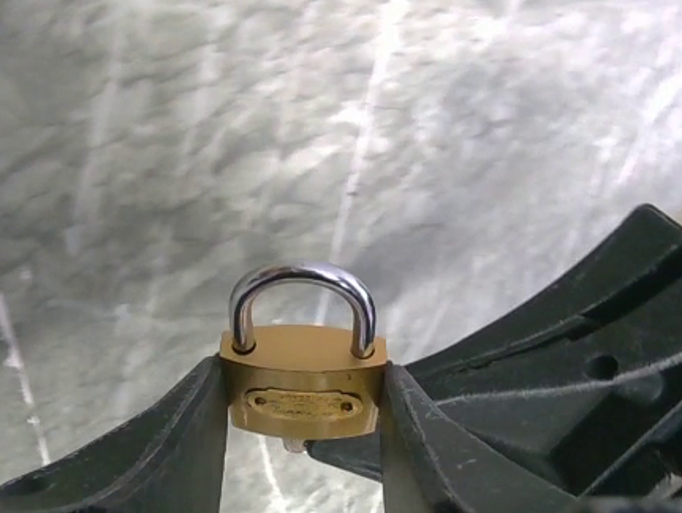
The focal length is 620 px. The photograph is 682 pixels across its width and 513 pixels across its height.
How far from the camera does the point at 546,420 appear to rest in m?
0.176

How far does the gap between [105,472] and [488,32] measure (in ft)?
0.867

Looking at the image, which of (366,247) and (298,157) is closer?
(298,157)

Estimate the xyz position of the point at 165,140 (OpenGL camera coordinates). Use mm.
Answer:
(-53, 35, -188)

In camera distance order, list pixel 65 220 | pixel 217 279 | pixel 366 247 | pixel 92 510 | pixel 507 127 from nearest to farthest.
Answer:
pixel 92 510
pixel 65 220
pixel 217 279
pixel 366 247
pixel 507 127

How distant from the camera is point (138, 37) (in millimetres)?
175

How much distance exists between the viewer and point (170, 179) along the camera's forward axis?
0.629 ft

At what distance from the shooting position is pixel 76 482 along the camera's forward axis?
7.5cm

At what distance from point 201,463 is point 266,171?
0.423ft

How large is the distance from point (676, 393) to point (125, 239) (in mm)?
162

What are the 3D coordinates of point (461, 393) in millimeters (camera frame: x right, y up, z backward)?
(32, -37, -165)

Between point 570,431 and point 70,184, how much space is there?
0.160m

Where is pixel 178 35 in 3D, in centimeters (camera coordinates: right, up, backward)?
(-4.7, 6.4, -18.3)

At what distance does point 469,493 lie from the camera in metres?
0.073

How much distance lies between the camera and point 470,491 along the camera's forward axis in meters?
0.074

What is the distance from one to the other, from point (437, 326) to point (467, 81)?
121mm

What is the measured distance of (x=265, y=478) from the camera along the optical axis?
0.843 feet

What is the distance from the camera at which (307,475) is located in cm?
27.8

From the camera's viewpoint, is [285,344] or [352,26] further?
[352,26]

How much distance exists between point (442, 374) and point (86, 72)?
0.126 metres

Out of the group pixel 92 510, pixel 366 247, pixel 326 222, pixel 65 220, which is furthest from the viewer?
pixel 366 247

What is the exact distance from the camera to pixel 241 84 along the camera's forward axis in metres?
0.202

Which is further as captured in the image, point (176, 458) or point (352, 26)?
point (352, 26)
